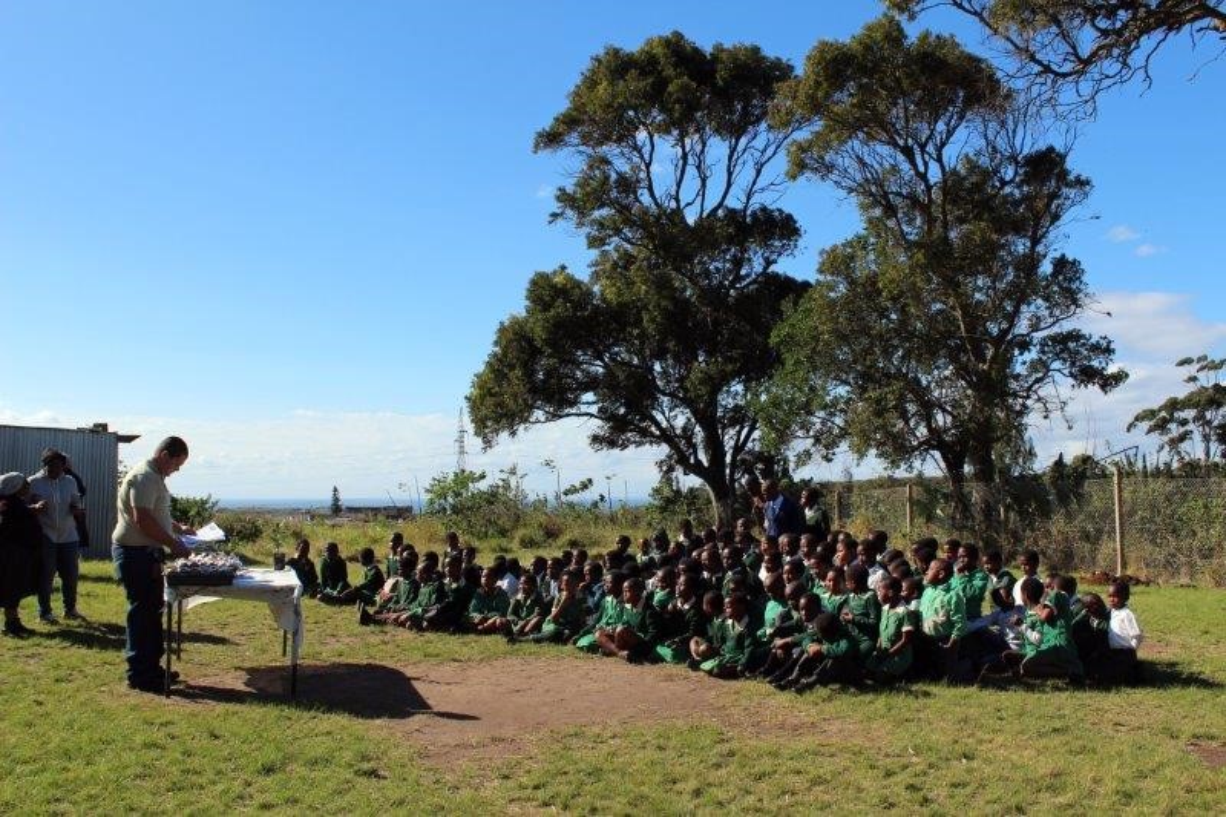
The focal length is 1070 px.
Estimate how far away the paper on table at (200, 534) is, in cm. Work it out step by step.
Edge pixels: (186, 545), (222, 529)
Actual size ≈ 30.2 cm
Size in the image = √((222 - 186)² + (545 - 529)²) = 39 px
Distance = focal length · actual size / size in the image = 1070 · 30.2 / 39 = 828.6 cm
